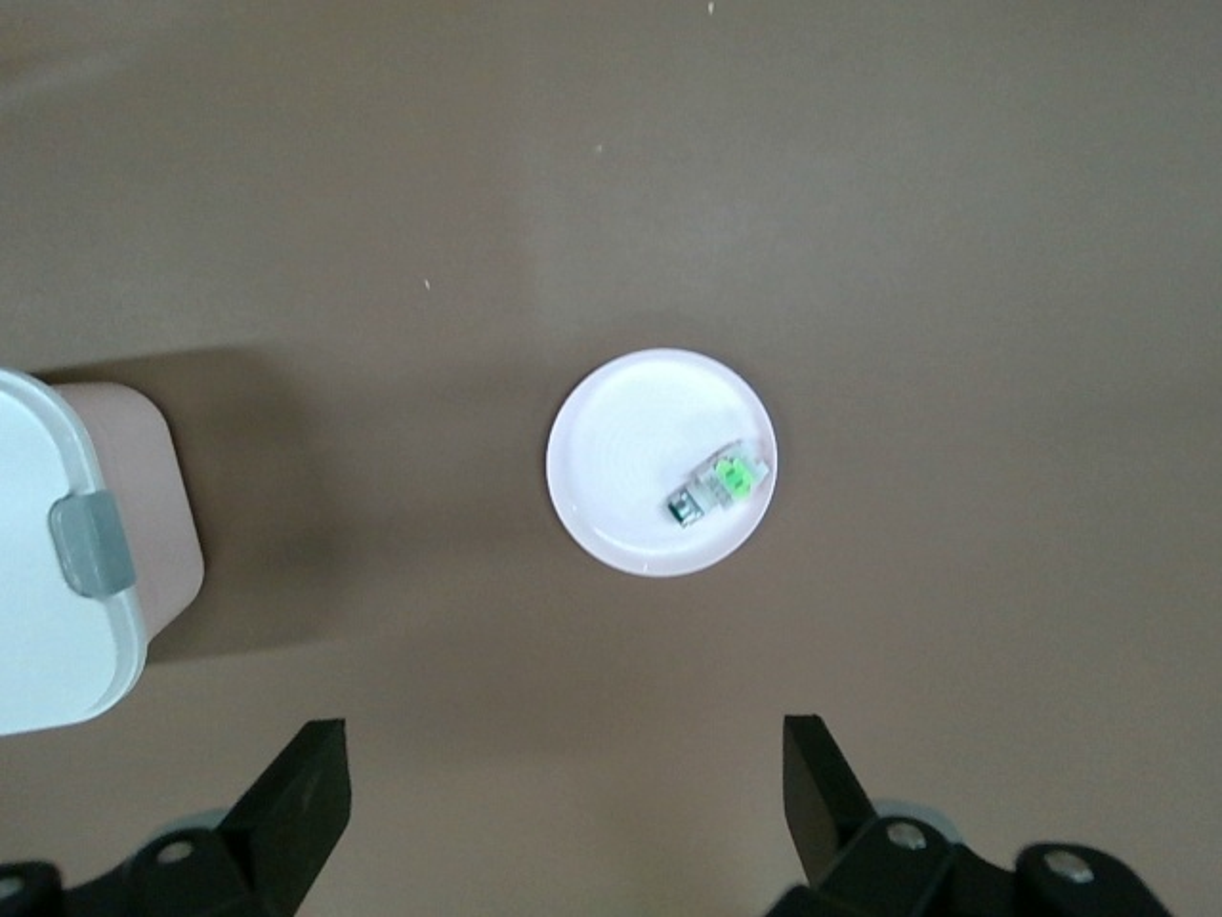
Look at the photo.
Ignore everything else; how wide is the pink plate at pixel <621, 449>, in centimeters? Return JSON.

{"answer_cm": 18.5}

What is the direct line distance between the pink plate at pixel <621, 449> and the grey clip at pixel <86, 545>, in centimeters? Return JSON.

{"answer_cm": 36.9}

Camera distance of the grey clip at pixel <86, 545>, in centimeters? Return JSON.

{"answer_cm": 45.1}

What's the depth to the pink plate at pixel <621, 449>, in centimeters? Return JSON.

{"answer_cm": 60.2}

